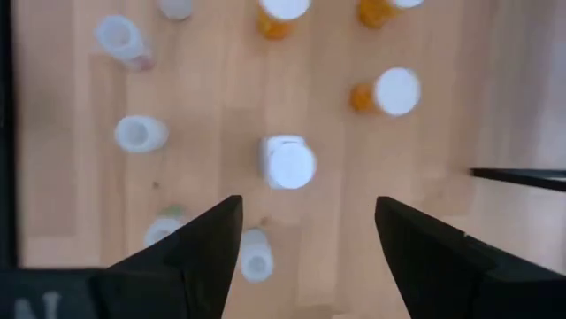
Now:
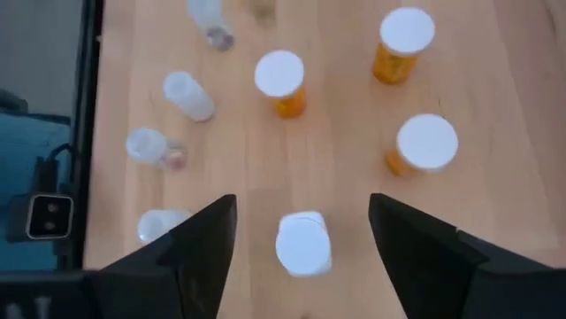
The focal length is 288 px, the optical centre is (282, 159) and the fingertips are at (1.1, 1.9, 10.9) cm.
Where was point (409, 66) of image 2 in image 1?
[391, 16]
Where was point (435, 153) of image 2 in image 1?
[403, 104]
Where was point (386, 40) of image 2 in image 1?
out of view
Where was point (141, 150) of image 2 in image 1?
[115, 43]
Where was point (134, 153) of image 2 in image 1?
[107, 45]
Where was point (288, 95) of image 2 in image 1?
[290, 20]
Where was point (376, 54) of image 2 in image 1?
out of view
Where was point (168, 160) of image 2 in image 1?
[141, 60]
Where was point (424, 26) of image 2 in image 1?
out of view
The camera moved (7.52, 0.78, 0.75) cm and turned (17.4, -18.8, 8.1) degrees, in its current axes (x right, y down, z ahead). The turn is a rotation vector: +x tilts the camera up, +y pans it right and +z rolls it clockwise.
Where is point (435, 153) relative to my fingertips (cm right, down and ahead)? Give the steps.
Match in image 1: (403, 104)
Lens distortion: small
Without the rotation = (403, 104) rotated by (-17.4, 18.8, -8.1) degrees = (528, 163)
Parallax in x = 528 − 435 = 93 px
Pixels from centre = 528 − 282 = 246 px
Depth = (focal length × move right − pixels from centre × move ahead) / parallax = (288 × 7.52 − 246 × 0.75) / 93 = (2165.76 − 184.5) / 93 = 1981.26 / 93 = 21.3 cm
Right of the camera = (x − centre x) × depth / focal length = (435 − 282) × 21.3 / 288 = 11.3 cm
Down from the camera = (y − centre y) × depth / focal length = (153 − 159) × 21.3 / 288 = -0.4 cm
Offset = (right, down, depth) − fingertips = (11.3, -0.4, 21.3) − (1.1, 1.9, 10.9) = (10.2, -2.3, 10.4) cm
Between the fingers? no
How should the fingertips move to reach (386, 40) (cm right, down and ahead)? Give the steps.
Match in image 1: out of view, so can't triangulate
Estimated depth ≈ 24.8 cm
Right of the camera ≈ 9.1 cm
Down from the camera ≈ -10.4 cm
Offset = (right, down, depth) − fingertips = (9.1, -10.4, 24.8) − (1.1, 1.9, 10.9) = (8.0, -12.3, 13.9) cm
Between the fingers? no
